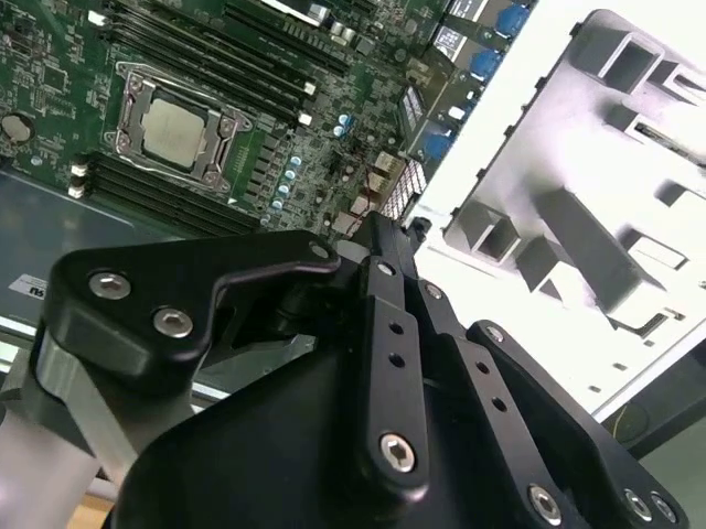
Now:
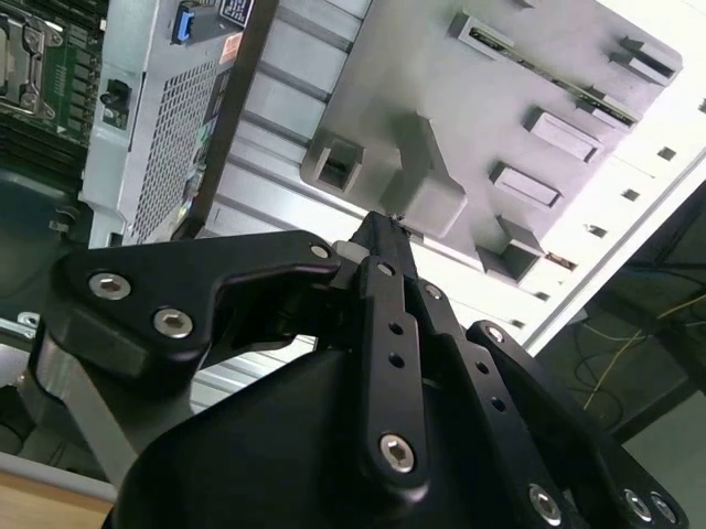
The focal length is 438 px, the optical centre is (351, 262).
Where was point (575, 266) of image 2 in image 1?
[683, 317]
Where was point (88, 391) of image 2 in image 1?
on the gripper
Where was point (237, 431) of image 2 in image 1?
on the gripper
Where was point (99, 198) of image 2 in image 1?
hidden
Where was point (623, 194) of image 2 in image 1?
out of view
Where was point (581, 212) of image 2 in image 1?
[699, 272]
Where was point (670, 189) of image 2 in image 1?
out of view
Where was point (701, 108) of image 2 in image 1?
out of view
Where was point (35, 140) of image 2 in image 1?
[206, 210]
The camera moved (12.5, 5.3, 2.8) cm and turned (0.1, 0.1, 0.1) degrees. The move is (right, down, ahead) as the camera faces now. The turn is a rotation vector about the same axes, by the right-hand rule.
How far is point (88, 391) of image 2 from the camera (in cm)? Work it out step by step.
Match in image 1: it moves with the camera, so can't triangulate
Depth: about 6.8 cm
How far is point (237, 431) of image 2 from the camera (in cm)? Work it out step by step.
Match in image 1: it moves with the camera, so can't triangulate
Depth: about 6.4 cm
